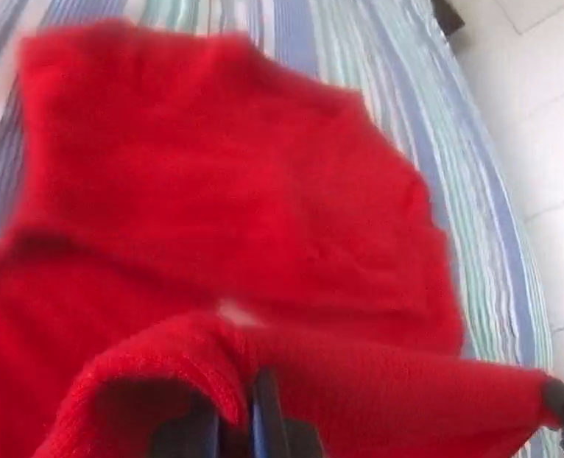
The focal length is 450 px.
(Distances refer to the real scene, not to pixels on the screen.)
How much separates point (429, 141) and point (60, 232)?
1.562 feet

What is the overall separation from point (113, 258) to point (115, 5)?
197mm

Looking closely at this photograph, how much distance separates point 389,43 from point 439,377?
0.583 meters

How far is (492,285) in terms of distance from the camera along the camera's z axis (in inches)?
20.51

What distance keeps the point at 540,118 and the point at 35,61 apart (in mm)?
1629

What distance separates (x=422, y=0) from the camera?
100.7 cm

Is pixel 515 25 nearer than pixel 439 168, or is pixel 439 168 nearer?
pixel 439 168

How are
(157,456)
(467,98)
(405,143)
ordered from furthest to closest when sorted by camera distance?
(467,98), (405,143), (157,456)

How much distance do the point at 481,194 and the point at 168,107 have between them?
486 millimetres

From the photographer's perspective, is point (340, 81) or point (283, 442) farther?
point (340, 81)

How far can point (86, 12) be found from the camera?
0.262 metres

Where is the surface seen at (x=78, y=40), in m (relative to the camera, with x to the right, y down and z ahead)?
(-0.120, -0.118, 0.240)

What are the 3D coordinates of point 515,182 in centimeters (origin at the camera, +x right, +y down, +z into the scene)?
(80.9, -17.0, 142.1)

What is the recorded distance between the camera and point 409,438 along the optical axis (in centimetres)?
14.8

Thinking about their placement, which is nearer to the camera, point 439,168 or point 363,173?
point 363,173

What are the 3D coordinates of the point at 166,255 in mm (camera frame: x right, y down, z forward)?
(-58, 13, 223)

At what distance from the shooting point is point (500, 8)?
168.5cm

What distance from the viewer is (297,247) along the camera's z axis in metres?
0.276

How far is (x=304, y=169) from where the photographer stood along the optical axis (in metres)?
0.338

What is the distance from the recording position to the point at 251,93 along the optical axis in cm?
33.4

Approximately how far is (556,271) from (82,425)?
1415 mm

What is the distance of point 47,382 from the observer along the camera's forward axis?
0.161 m

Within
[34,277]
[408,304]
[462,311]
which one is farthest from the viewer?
[462,311]
